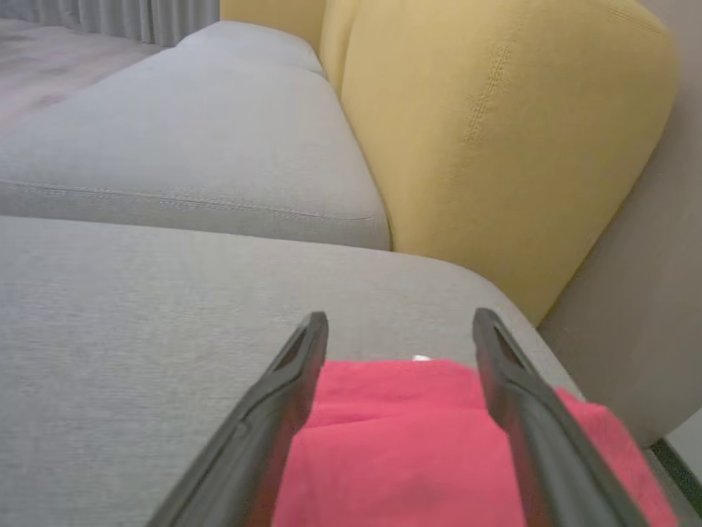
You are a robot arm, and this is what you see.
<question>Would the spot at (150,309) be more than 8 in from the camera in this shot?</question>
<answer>Yep.</answer>
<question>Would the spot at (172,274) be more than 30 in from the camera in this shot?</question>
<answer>Nope.</answer>
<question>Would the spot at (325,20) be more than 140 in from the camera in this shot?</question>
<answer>Nope.</answer>
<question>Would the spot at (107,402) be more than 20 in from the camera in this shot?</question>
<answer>Nope.</answer>
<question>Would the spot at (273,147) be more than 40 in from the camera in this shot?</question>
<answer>Nope.</answer>
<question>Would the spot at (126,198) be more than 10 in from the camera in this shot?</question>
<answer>Yep.</answer>
